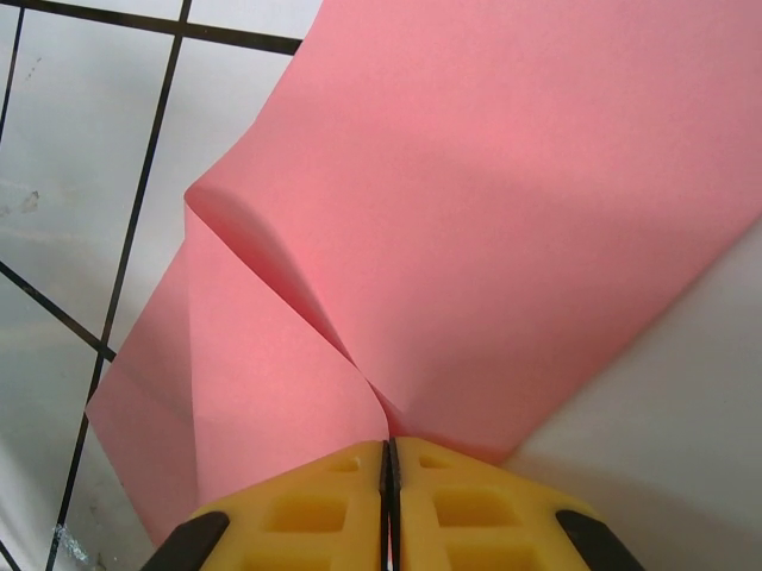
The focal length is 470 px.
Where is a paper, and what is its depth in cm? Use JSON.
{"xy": [478, 189], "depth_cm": 8.8}
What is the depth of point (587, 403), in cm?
7.8
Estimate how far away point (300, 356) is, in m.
0.11
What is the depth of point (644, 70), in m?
0.07
